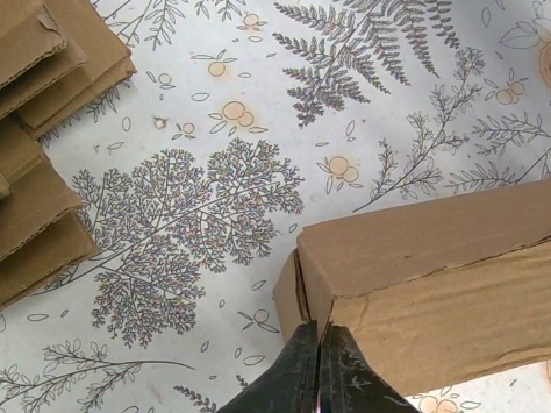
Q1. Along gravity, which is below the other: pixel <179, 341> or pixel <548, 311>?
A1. pixel <179, 341>

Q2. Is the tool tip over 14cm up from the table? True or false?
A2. false

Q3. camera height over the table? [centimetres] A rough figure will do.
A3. about 24cm

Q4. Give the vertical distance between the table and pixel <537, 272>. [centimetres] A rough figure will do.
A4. about 10cm

